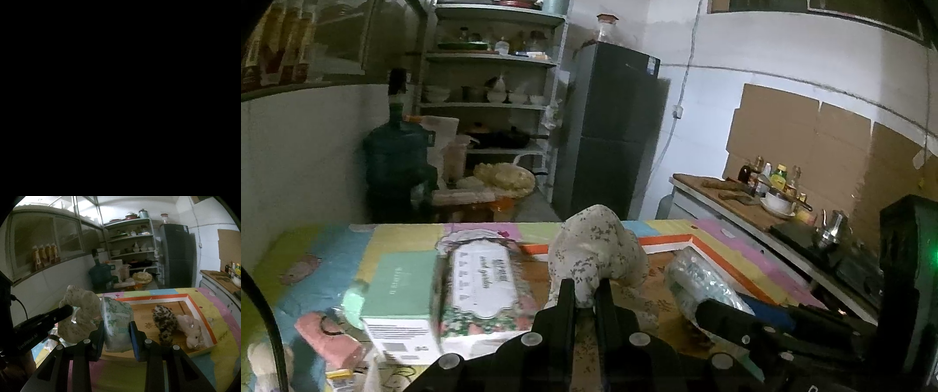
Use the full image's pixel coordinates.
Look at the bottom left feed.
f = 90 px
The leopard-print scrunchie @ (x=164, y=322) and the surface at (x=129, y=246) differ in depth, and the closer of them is the leopard-print scrunchie @ (x=164, y=322).
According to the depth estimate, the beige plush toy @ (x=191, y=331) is 6.0 inches from the camera.
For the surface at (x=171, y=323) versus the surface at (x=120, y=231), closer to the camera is the surface at (x=171, y=323).
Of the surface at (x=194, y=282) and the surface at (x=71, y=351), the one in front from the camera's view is the surface at (x=71, y=351).
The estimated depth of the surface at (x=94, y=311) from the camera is 6.2 inches.
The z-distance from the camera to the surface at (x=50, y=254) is 19.8 inches.
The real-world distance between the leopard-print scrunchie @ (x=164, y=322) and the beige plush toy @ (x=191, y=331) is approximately 3.1 inches.
